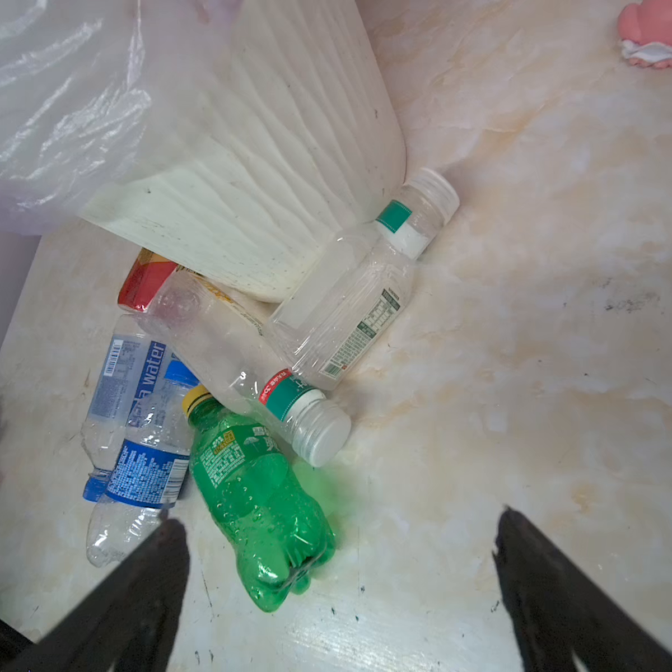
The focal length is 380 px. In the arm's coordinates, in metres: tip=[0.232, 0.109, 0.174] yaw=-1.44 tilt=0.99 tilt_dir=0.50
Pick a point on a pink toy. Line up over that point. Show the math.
Pink toy: pixel (667, 31)
Going straight down, the gripper lands at: (477, 521)
Offset right in the picture ≈ 0.159 m
Offset up in the picture ≈ 0.263 m
Picture right, in the arm's axes = (cos(yaw), sin(yaw)) = (cos(-1.44), sin(-1.44)) = (0.130, -0.991)
Picture up, in the arm's axes = (-sin(yaw), cos(yaw)) = (0.991, 0.130)
Move = offset right × picture right + offset up × picture up = 0.159 × (0.130, -0.991) + 0.263 × (0.991, 0.130) = (0.281, -0.123) m
New position = tip + move = (0.232, 0.109) + (0.281, -0.123) = (0.513, -0.014) m
Distance to move = √(0.281² + (-0.123)²) = 0.307 m
Already lined up (within 0.02 m)? 0.307 ≥ 0.02, so no
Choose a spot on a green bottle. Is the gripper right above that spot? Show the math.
Green bottle: pixel (272, 521)
Going straight down, the gripper lands at: (477, 521)
Offset right in the picture ≈ -0.115 m
Offset up in the picture ≈ -0.002 m
Picture right, in the arm's axes = (cos(yaw), sin(yaw)) = (cos(-1.44), sin(-1.44)) = (0.130, -0.991)
Picture up, in the arm's axes = (-sin(yaw), cos(yaw)) = (0.991, 0.130)
Move = offset right × picture right + offset up × picture up = -0.115 × (0.130, -0.991) + (-0.002) × (0.991, 0.130) = (-0.017, 0.114) m
New position = tip + move = (0.232, 0.109) + (-0.017, 0.114) = (0.215, 0.223) m
Distance to move = √((-0.017)² + 0.114²) = 0.115 m
Lined up (within 0.02 m)? 0.115 ≥ 0.02, so no
